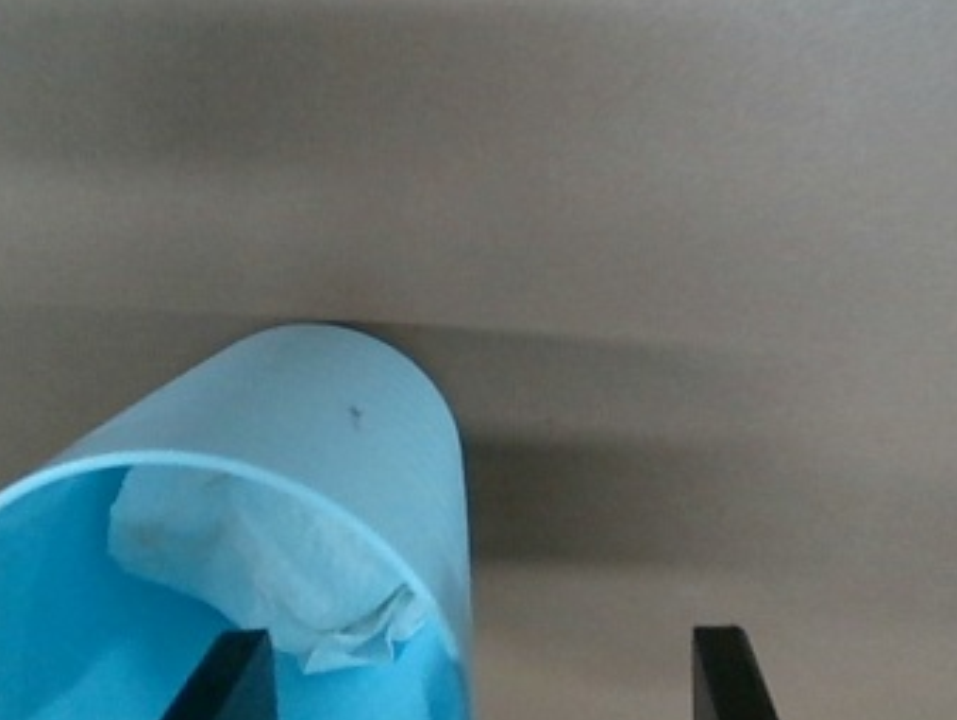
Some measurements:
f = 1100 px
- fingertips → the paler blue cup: 7.1 cm
